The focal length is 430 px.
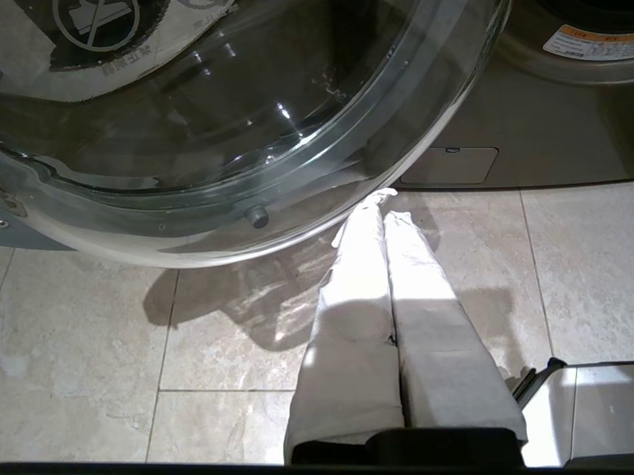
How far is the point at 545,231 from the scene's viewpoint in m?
0.835

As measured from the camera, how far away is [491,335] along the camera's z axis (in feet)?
2.477

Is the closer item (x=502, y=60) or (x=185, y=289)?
(x=502, y=60)

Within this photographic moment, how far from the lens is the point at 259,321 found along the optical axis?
0.804 metres

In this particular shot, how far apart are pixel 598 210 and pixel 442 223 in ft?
1.063

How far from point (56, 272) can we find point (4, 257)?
0.403 ft

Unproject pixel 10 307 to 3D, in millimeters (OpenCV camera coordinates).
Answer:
(-590, 136, 859)

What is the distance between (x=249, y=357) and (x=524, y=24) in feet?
2.224

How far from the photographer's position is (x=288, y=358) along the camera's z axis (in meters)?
0.770

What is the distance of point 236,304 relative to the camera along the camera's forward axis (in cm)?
82.3

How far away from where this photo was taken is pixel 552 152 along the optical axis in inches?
29.89

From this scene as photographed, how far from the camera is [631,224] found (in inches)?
32.51

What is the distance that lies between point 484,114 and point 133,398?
76.3 cm

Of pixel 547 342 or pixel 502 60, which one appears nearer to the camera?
pixel 502 60

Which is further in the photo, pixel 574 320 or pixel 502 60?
pixel 574 320

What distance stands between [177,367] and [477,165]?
66.2 cm

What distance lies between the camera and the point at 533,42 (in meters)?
0.588

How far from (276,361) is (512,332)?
42.7 cm

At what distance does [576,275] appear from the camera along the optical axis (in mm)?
789

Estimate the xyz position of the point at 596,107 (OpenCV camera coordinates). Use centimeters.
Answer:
(44.5, -20.7, 65.9)

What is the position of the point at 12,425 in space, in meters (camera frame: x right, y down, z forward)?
(-0.521, 0.323, 0.761)
